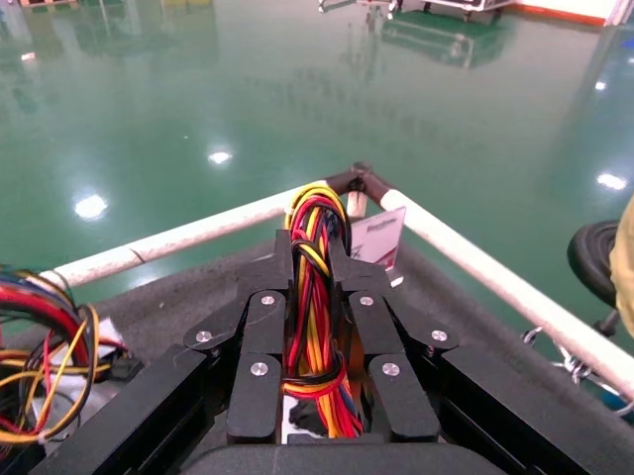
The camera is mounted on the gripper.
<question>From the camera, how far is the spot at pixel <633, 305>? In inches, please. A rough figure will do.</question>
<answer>36 in or so.</answer>
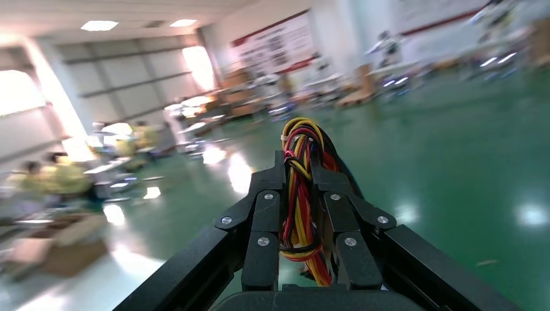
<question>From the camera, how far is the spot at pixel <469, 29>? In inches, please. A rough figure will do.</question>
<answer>183 in or so.</answer>
